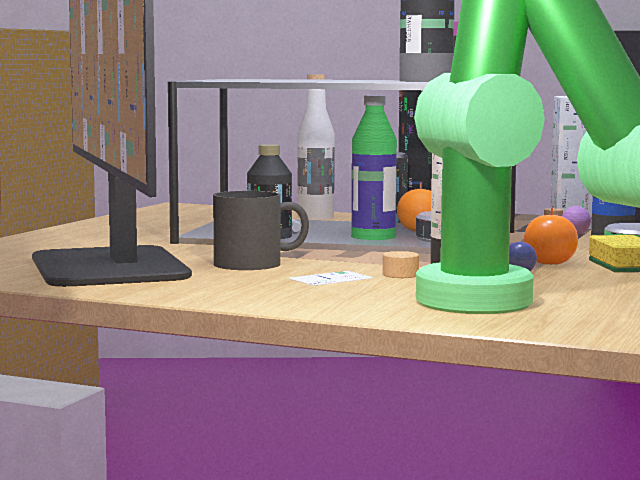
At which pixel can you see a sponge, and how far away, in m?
(616, 252), 1.459 m

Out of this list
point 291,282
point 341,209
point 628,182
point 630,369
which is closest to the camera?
point 630,369

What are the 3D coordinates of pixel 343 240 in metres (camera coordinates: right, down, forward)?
(0.032, 0.001, 1.655)

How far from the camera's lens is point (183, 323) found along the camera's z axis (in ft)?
4.091

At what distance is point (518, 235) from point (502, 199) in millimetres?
543

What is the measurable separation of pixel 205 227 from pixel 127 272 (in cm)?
38.9

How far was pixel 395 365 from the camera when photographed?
4.486 m

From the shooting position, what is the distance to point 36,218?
146.67 inches

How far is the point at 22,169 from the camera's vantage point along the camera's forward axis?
364.5 cm

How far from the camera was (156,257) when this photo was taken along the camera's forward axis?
150.1 cm

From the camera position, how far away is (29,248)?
1631 millimetres

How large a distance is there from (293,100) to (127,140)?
10.509ft

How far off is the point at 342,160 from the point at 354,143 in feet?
9.324

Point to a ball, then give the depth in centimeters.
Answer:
[522,255], 142.4 centimeters

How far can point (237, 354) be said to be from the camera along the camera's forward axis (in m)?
4.593

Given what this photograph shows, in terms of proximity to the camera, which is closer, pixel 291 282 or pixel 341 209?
pixel 291 282

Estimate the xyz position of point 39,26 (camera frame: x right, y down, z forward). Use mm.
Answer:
(-1023, -779, 4383)

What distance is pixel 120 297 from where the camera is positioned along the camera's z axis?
1.301m

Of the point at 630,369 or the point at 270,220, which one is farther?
the point at 270,220
